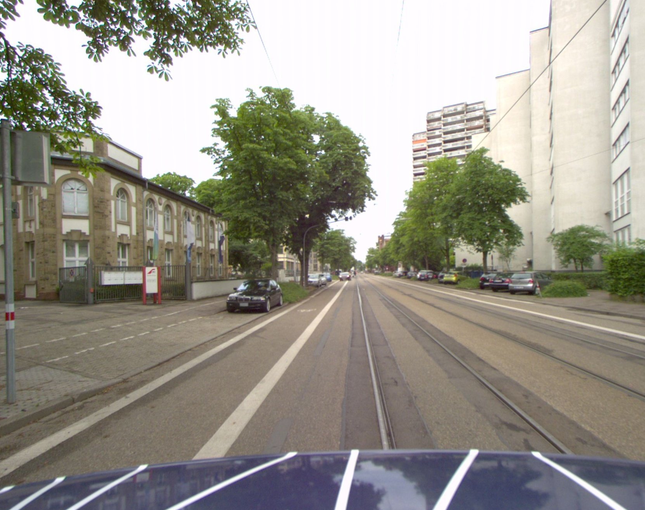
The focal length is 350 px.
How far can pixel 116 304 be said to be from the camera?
18.6 metres

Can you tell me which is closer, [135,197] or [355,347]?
[355,347]

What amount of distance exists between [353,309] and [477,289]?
16527mm

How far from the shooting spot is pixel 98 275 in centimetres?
1852

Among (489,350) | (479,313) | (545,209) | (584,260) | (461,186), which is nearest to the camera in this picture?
(489,350)

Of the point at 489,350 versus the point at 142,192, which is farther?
the point at 142,192

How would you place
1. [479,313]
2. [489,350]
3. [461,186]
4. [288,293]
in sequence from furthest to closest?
[461,186] → [288,293] → [479,313] → [489,350]

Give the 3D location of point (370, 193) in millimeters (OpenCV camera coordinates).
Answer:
(4175, -5076, 29370)

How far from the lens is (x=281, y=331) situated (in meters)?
10.5

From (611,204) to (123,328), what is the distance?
33.8 meters

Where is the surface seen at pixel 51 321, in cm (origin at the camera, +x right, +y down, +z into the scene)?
(-903, 230, 1277)

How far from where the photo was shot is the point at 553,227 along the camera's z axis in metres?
33.1

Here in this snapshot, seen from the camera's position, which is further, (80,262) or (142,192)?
(142,192)

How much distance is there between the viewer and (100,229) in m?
21.8

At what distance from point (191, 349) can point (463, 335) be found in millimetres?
6610

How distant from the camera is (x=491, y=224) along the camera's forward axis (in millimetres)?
27616

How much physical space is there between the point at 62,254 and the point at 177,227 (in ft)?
32.6

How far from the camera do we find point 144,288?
17.1 metres

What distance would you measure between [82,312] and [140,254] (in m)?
10.1

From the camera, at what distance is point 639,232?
2028cm

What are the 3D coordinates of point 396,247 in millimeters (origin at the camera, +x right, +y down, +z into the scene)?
(15329, -1403, 69843)

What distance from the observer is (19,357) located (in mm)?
7927

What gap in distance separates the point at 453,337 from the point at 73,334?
33.7ft
